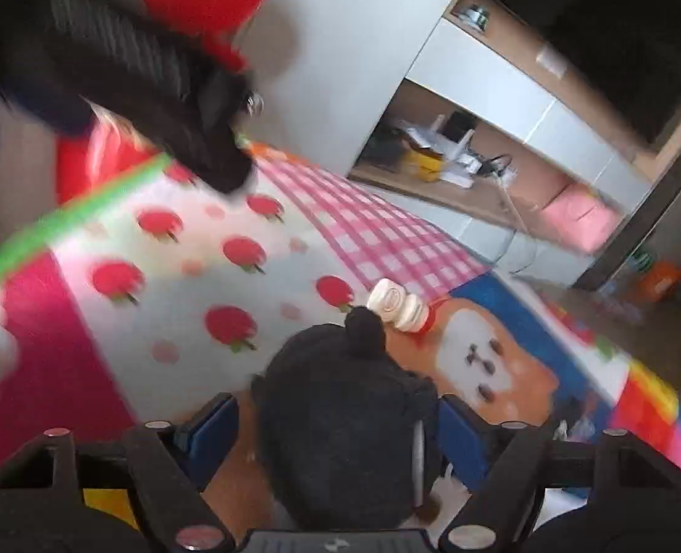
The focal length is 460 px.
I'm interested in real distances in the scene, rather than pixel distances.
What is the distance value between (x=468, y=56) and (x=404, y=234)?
965 millimetres

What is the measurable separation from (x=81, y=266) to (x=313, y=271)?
15.5cm

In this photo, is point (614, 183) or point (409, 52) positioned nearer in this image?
point (409, 52)

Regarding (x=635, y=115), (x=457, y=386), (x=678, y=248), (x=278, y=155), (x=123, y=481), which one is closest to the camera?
(x=123, y=481)

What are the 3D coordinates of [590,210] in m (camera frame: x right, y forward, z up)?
(1.234, 2.025, 0.334)

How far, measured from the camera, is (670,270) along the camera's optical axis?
139.28 inches

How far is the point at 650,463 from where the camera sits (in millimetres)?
67

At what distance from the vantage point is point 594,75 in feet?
4.80

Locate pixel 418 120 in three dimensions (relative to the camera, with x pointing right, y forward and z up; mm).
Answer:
(280, 1570, 561)

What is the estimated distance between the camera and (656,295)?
3.47 m

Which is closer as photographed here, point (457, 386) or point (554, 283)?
point (457, 386)

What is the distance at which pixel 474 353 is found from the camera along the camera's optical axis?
340mm

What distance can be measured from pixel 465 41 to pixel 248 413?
47.01 inches

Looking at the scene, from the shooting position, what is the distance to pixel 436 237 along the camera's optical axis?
45.9 cm

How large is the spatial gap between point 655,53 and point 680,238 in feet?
9.00

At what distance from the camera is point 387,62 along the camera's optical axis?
3.486ft

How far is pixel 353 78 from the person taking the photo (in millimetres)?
1066

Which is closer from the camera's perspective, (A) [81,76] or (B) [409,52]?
(A) [81,76]

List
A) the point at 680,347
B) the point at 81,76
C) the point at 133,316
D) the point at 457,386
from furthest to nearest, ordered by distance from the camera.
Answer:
the point at 680,347 → the point at 457,386 → the point at 133,316 → the point at 81,76

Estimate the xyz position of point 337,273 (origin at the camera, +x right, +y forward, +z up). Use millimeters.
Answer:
(-2, 329, 2)

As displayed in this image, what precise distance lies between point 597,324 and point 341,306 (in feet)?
7.45

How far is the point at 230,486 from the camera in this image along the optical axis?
0.567 ft

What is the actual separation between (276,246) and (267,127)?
2.794 feet
